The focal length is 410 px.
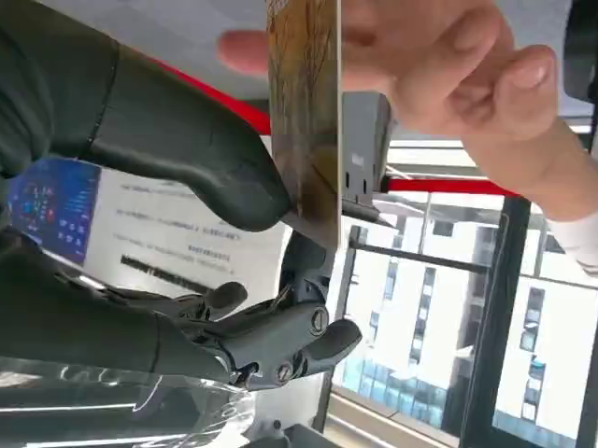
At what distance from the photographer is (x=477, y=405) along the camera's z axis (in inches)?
115.63

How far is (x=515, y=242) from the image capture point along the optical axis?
2.95m

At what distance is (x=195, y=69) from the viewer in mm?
3108

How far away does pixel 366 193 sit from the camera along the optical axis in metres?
1.31

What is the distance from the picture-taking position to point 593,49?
29.64 inches

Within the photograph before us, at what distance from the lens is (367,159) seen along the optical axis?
132.2cm
